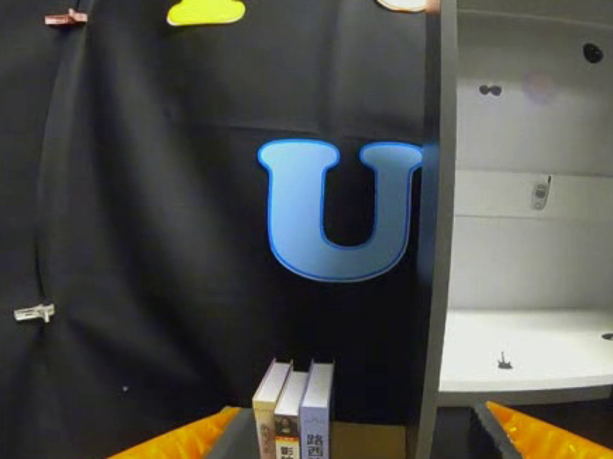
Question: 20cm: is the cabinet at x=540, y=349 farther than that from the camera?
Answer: Yes

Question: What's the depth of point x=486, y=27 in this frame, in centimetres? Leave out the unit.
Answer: 64.6

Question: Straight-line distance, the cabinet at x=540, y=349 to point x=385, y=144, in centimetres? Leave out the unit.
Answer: 54.8

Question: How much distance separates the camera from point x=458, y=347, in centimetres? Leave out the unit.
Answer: 52.0

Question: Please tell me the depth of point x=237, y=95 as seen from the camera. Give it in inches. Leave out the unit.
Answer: 35.7

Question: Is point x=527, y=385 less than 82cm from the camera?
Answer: Yes

